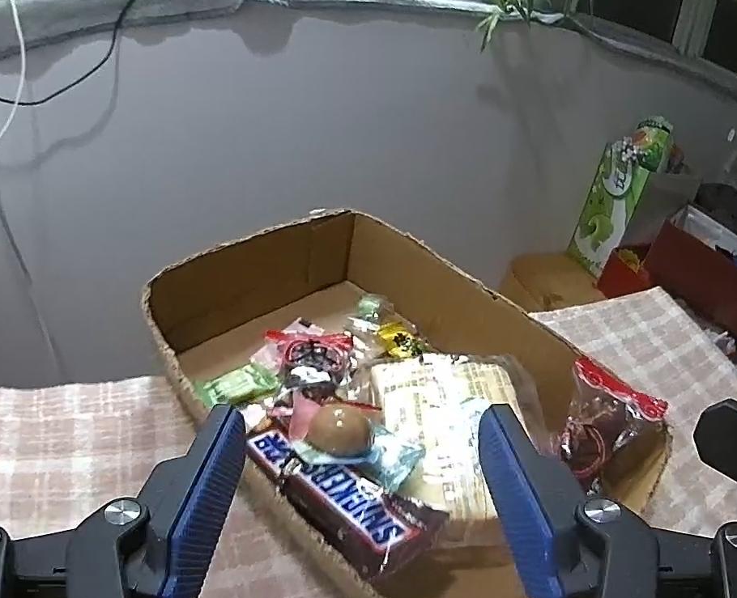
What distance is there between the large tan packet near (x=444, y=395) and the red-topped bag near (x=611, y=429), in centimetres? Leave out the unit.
8.9
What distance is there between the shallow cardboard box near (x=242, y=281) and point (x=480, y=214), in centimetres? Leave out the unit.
58.4
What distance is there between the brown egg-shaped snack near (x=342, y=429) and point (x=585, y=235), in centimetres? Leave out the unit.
83.0
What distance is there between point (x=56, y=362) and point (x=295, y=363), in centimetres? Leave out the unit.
64.2
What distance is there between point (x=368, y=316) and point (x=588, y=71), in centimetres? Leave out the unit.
63.7
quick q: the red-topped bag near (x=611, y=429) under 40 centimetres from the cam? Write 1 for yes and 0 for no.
1
